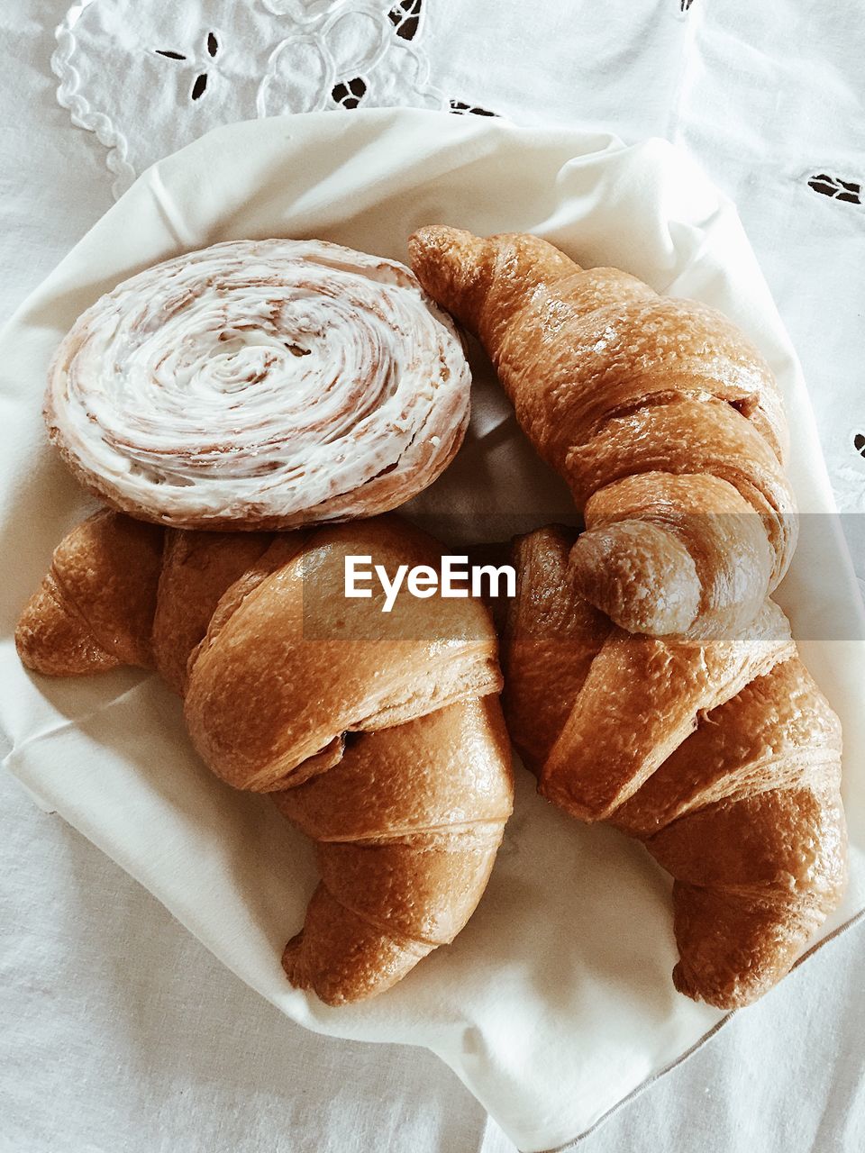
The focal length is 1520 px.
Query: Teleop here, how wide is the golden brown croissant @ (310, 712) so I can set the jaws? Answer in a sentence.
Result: The physical width of the golden brown croissant @ (310, 712) comes out to 7.3 cm.
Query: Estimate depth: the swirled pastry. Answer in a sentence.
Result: From where the picture was taken, the swirled pastry is about 38.2 cm away.
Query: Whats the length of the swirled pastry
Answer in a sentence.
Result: The estimate for the length of the swirled pastry is 10.6 cm.
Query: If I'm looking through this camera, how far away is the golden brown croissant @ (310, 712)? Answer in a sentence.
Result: From the lens, the golden brown croissant @ (310, 712) is about 35.6 cm away.
